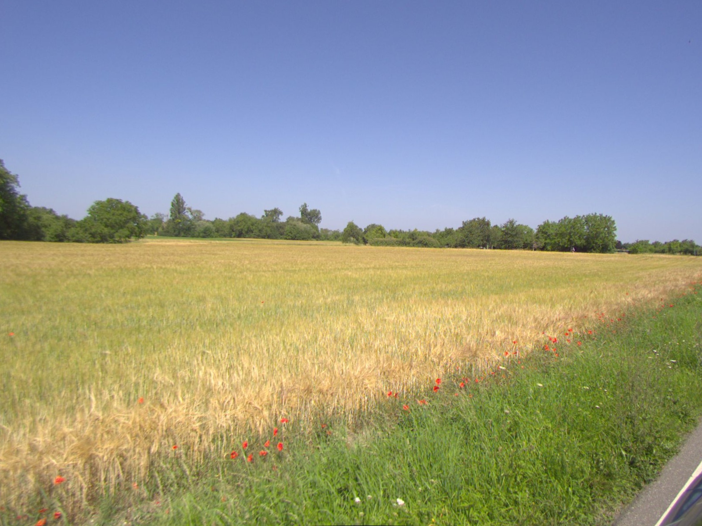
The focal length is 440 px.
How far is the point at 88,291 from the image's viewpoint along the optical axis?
1256cm

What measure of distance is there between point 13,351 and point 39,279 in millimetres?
9955

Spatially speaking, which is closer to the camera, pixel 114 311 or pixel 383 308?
pixel 114 311

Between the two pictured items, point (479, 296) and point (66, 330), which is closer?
point (66, 330)

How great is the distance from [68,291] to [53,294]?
698mm

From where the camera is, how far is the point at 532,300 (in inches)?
485

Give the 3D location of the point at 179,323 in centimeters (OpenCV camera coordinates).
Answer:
(-360, 122, 932)

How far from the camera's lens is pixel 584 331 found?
824 cm

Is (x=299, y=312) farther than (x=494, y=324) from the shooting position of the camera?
Yes

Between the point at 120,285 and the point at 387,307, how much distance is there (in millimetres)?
8668

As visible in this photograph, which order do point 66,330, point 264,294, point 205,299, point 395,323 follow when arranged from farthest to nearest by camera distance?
point 264,294, point 205,299, point 395,323, point 66,330

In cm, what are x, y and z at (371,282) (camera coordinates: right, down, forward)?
(84, 73, 1771)

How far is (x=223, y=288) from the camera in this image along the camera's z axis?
47.5ft

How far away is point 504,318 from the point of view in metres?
9.46

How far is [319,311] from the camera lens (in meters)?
10.9

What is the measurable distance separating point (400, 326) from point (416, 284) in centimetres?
859

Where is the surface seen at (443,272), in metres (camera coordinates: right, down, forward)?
(5.10, 0.51, 23.64)

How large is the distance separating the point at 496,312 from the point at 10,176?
97.4 meters

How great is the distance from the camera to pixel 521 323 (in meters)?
8.49

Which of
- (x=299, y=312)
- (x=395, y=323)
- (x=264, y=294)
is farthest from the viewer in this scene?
(x=264, y=294)

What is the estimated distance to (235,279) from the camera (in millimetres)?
16723

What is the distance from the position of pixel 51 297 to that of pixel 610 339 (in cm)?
1311

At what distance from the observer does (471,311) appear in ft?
35.1
